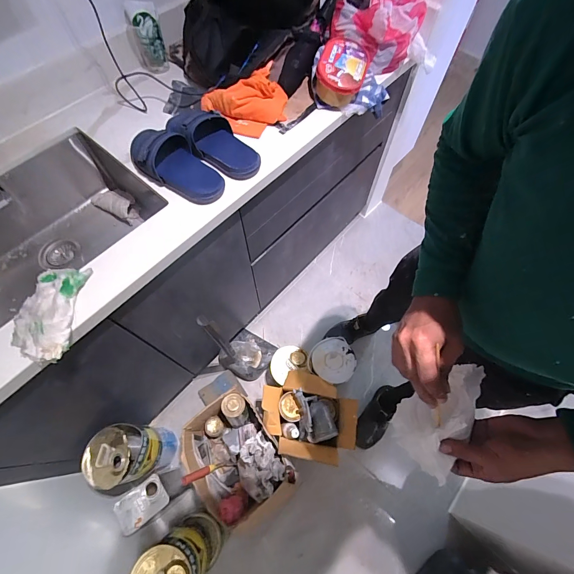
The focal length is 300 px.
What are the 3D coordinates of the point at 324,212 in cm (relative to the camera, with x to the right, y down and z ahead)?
(16.1, -31.5, 129.1)

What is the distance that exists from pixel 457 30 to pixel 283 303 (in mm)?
1238

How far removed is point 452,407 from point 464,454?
58mm

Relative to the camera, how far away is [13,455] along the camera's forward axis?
2.321 ft

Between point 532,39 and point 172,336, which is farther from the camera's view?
point 172,336

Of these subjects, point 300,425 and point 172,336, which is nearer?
point 172,336

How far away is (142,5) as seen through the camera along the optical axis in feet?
2.71

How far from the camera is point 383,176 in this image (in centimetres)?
155.7

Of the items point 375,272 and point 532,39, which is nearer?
point 532,39

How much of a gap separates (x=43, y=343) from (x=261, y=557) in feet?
3.62

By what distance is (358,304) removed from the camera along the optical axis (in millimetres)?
1516

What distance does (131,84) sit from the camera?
2.729ft

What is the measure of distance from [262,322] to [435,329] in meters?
1.14

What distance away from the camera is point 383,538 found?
116.3 cm

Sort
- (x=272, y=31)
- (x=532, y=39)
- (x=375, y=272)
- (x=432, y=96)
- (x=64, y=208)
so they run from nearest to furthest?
1. (x=532, y=39)
2. (x=272, y=31)
3. (x=64, y=208)
4. (x=432, y=96)
5. (x=375, y=272)

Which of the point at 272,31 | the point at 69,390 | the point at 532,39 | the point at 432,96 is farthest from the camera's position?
the point at 432,96

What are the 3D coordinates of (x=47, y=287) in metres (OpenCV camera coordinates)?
(-0.472, 0.000, 0.599)

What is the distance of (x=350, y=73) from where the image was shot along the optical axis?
0.78 m

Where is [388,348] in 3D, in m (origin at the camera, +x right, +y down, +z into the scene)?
(0.473, 0.286, 1.409)

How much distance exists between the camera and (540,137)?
231 millimetres

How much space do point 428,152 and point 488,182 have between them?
1729 mm

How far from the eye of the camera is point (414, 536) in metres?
1.17

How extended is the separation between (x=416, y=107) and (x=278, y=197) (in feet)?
2.67
